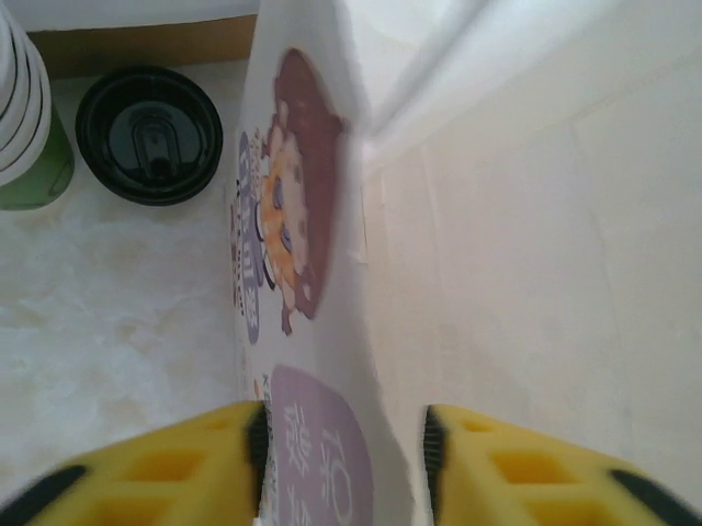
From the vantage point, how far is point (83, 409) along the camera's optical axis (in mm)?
288

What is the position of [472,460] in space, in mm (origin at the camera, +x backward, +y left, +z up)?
(-67, -20, -30)

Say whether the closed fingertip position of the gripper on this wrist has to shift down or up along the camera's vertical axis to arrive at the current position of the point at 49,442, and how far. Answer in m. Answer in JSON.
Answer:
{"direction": "down", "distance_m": 0.081}

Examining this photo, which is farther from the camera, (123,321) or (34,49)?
(123,321)

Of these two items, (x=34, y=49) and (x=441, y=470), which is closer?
(x=441, y=470)

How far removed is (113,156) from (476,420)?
29.3cm

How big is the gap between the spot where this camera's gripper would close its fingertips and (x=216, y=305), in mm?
249

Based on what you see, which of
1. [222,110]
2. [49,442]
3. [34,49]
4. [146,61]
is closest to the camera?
[34,49]

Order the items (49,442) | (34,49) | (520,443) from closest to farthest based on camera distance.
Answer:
(520,443) < (34,49) < (49,442)

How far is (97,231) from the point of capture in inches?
11.82

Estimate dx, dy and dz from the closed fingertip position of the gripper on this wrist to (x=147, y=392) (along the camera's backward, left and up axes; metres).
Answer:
(-0.208, 0.139, -0.055)

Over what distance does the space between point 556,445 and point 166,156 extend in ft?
0.98

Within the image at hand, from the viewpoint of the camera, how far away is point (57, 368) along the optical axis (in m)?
0.28

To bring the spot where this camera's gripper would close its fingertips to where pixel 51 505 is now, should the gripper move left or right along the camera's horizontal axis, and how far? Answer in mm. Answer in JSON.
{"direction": "left", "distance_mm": 39}

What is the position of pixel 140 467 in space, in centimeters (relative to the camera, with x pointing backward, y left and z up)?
(-6.9, 3.3, -3.2)

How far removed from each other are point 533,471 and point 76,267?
1.021 feet

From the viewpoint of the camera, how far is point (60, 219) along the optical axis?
0.962 feet

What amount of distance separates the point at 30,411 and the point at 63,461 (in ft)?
0.13

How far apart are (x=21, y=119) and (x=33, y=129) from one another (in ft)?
0.04

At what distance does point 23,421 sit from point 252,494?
10.89 inches

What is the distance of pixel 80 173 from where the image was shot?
0.982 feet

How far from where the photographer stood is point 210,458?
0.07 meters

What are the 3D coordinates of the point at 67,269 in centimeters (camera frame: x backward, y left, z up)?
(-29.2, 18.9, -0.2)

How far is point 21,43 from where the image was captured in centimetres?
17.2

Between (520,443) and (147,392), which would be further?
(147,392)

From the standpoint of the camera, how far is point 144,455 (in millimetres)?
70

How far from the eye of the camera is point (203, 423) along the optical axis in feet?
0.26
